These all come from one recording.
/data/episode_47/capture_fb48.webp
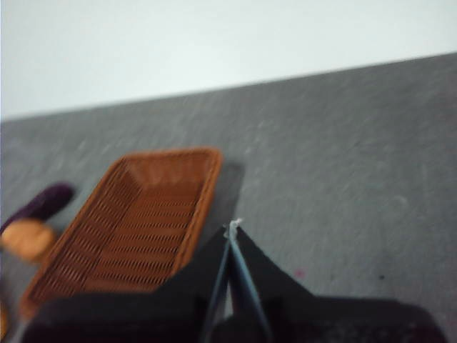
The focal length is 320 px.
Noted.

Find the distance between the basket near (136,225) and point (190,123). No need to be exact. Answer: 281 millimetres
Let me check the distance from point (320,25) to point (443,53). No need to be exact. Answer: 264 millimetres
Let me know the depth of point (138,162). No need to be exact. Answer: 534 millimetres
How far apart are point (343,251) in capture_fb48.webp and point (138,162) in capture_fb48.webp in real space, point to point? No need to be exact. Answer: 342 millimetres
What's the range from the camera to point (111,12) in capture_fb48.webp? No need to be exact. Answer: 724 millimetres
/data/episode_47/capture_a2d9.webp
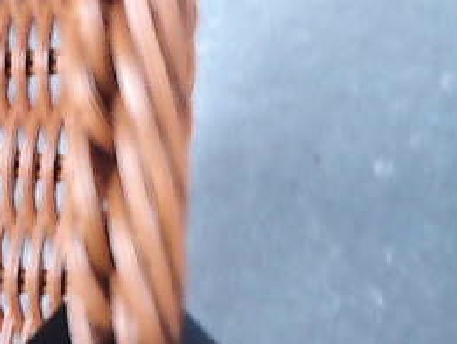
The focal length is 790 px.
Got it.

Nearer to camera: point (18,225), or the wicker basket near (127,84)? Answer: the wicker basket near (127,84)
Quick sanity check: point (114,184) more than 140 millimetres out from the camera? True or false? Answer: false
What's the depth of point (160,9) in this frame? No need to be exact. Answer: 91 millimetres
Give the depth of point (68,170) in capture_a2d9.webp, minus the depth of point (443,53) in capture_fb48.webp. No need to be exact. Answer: -579 millimetres
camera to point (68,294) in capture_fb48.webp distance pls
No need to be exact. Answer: 408 millimetres
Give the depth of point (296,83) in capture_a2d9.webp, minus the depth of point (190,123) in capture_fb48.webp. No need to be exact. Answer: -150 millimetres
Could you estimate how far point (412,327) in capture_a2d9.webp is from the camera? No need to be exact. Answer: 455 millimetres
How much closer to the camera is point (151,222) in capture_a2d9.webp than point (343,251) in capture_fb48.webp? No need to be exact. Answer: 299 millimetres
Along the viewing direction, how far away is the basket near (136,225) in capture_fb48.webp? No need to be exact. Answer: 494 millimetres
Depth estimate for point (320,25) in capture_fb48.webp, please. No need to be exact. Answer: 676 millimetres
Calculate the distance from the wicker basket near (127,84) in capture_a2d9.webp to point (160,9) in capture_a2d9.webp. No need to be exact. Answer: 10 millimetres
